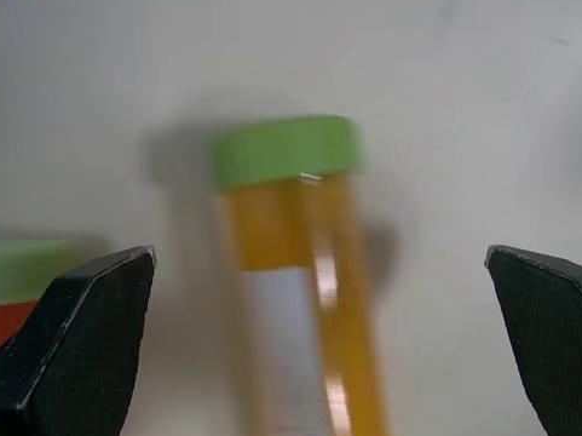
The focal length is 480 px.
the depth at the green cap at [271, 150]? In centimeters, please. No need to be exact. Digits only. 10
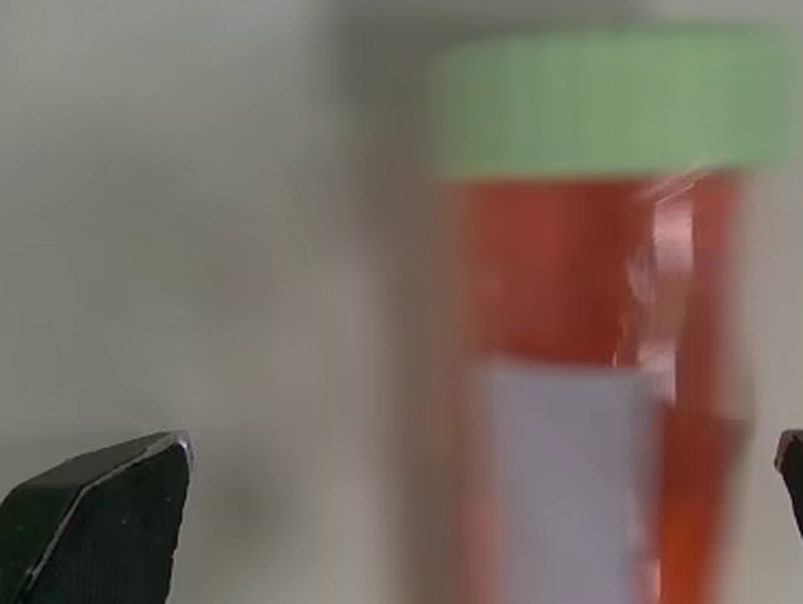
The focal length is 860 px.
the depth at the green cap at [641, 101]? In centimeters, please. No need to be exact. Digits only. 8
